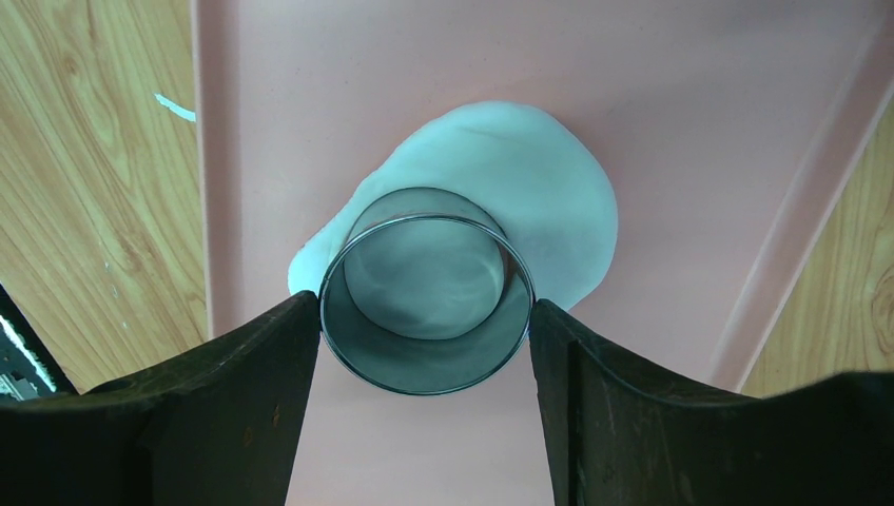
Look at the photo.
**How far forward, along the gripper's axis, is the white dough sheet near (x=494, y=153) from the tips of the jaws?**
4.2 centimeters

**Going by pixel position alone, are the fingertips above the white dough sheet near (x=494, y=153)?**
no

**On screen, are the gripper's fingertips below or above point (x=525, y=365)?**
above

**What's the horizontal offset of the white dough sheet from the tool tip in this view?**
right 2.4 centimeters

